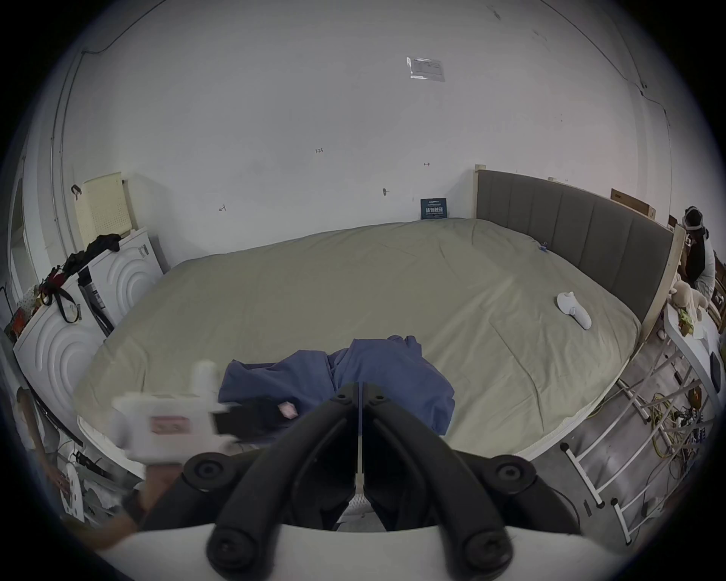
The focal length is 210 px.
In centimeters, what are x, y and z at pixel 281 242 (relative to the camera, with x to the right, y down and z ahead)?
(-45.1, -26.7, 110.8)

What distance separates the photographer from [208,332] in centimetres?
49.4

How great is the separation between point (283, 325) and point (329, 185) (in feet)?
2.940

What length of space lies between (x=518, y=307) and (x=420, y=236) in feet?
1.834

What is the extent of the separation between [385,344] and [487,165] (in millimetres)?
1436

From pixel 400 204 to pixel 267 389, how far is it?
3.927 ft

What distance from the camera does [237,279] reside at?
0.757 metres

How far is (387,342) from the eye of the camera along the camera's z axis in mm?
336

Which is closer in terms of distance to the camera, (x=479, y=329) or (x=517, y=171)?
(x=479, y=329)

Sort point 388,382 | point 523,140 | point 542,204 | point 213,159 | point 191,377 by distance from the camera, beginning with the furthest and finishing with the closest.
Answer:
1. point 523,140
2. point 213,159
3. point 542,204
4. point 191,377
5. point 388,382

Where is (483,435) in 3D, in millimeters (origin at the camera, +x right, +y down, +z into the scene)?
(178, 214, 238)

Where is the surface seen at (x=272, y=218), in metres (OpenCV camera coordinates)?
(-0.529, -0.423, 1.139)

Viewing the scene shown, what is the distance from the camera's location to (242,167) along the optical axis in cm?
95.9

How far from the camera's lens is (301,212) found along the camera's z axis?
1148 millimetres

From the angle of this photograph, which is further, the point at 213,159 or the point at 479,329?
the point at 213,159

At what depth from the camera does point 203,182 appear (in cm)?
94.8

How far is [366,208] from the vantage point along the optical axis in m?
1.192

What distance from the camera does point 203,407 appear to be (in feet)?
0.511

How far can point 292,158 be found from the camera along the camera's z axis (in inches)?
38.88

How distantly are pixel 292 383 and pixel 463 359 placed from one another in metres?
0.303

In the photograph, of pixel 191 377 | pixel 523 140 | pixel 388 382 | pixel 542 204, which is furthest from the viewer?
pixel 523 140

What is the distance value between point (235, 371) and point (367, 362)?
0.208 meters

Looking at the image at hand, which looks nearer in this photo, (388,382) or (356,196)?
(388,382)
